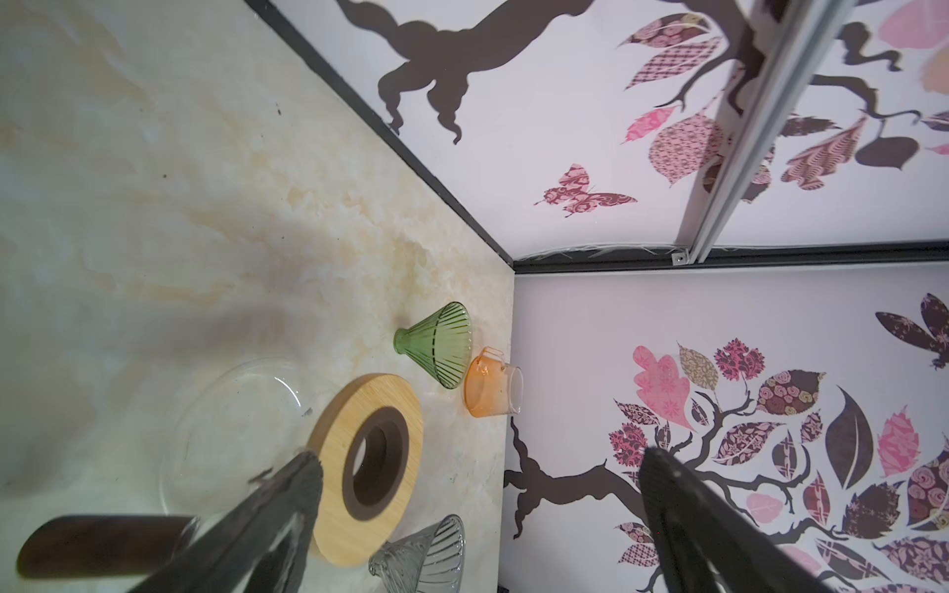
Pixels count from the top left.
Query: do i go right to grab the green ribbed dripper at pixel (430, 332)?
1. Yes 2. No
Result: 2.
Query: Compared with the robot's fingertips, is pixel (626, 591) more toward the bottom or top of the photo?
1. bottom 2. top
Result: 1.
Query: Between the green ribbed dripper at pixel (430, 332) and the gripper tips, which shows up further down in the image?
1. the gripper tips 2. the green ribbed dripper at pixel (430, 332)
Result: 1.
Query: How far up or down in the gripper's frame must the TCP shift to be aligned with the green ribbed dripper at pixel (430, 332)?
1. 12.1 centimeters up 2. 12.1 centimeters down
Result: 2.
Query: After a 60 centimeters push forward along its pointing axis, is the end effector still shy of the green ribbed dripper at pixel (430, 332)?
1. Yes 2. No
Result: 2.
